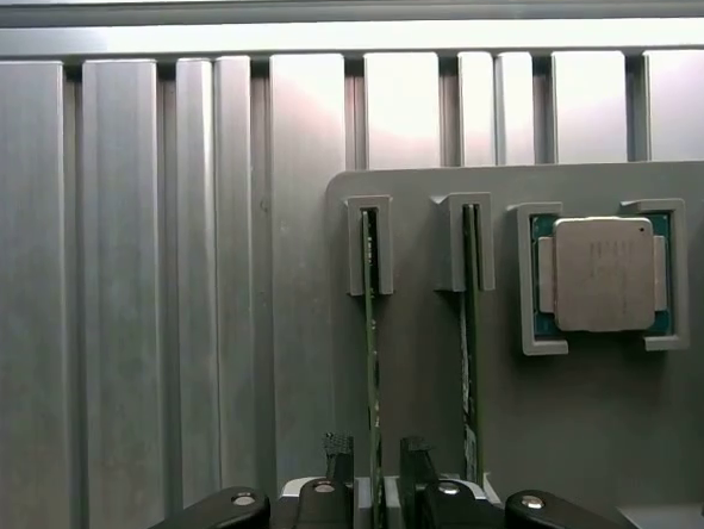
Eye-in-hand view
[request] Camera distance of the square processor chip near (603, 274)?
[reply] 175 mm
[request] Compute the depth of the ribbed metal table near (130, 280) in camera coordinates.
[reply] 195 mm
[request] What depth would a depth sensor at the camera report for the grey holder near (569, 411)?
[reply] 187 mm
[request] What's the spatial distance between point (703, 181) and the ribbed metal table near (130, 280)?
[reply] 241 mm
